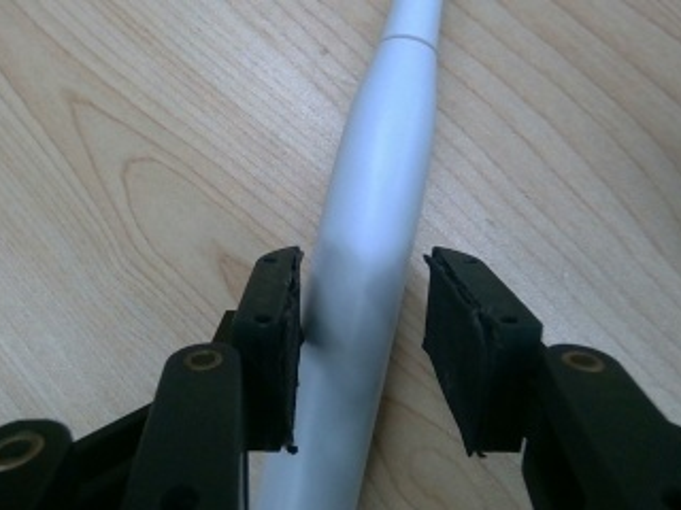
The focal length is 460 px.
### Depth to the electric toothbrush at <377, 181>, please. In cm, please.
11.2

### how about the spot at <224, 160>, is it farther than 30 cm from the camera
No

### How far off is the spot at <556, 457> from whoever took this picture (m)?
0.064

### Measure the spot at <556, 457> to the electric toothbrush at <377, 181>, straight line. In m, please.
0.070

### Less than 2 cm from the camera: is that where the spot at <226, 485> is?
No

